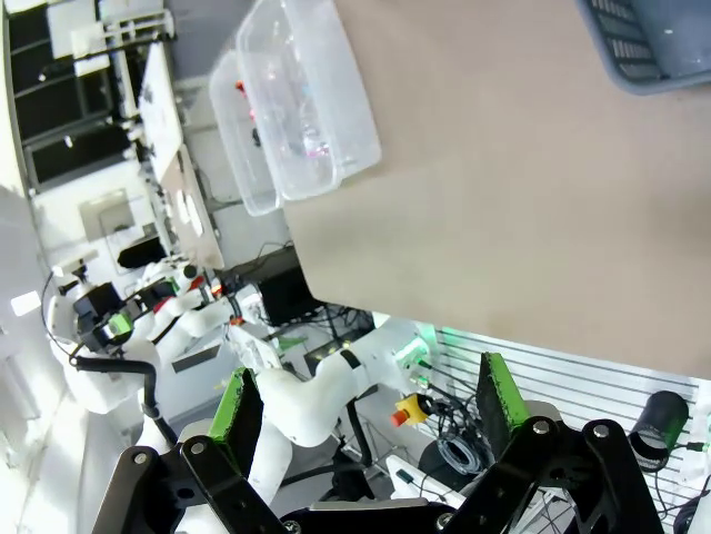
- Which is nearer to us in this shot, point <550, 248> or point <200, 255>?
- point <550, 248>
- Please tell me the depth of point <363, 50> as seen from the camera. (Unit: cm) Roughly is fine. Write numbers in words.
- fifty-four centimetres
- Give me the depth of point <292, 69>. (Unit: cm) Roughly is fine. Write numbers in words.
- seventy centimetres
